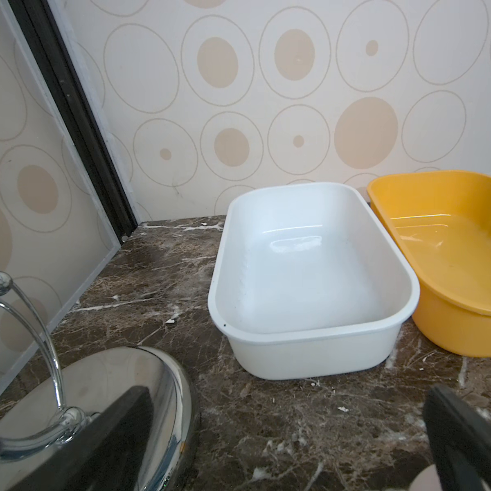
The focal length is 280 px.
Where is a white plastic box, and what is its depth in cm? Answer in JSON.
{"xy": [313, 295], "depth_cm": 30.1}
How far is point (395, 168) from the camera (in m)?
0.484
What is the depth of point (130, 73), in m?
0.402
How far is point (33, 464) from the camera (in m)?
0.172
